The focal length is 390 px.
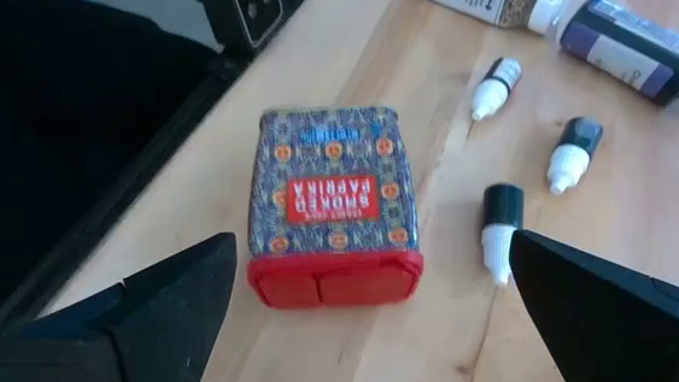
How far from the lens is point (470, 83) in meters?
0.251

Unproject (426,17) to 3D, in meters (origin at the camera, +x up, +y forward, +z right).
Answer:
(0.130, 0.290, 0.065)

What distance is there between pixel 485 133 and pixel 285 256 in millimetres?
147

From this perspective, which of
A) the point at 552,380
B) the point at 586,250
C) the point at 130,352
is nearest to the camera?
the point at 130,352

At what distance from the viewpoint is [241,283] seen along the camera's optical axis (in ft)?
0.607

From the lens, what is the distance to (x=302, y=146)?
173 millimetres

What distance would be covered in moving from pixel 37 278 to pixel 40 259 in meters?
0.011

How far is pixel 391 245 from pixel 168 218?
0.123 meters

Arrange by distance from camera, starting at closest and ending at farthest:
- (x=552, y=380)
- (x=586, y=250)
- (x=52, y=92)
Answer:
(x=552, y=380), (x=586, y=250), (x=52, y=92)

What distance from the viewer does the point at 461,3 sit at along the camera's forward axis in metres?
0.283

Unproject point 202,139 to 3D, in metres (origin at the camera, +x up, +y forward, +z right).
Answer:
(0.031, 0.234, -0.081)

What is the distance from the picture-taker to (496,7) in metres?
0.269

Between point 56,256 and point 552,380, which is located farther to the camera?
point 56,256

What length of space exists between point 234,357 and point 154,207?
0.092 metres

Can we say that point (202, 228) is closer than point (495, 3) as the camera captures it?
Yes

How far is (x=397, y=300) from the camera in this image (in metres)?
0.168

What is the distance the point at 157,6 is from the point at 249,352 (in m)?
0.280

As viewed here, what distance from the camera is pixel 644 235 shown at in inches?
7.48

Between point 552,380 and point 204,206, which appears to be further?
point 204,206

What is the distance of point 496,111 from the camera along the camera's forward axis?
0.237m

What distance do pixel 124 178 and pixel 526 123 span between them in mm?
234

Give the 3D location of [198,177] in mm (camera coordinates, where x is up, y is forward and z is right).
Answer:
(7, 219, -78)

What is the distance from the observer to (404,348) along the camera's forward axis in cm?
16.7
